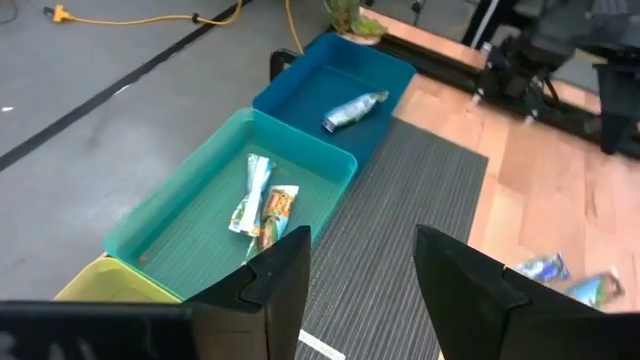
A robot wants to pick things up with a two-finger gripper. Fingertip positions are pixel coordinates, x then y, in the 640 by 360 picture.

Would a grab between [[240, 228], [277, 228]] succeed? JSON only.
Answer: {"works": false, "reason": "too_narrow"}

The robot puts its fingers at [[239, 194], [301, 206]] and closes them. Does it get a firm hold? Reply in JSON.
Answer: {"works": true}

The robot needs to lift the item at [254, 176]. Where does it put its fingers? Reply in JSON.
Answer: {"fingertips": [[239, 198], [302, 204]]}

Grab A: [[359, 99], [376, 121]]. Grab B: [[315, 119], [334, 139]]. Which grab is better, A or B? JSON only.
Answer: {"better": "A", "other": "off_balance"}

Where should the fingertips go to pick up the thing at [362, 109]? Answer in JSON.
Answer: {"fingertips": [[330, 106], [354, 134]]}

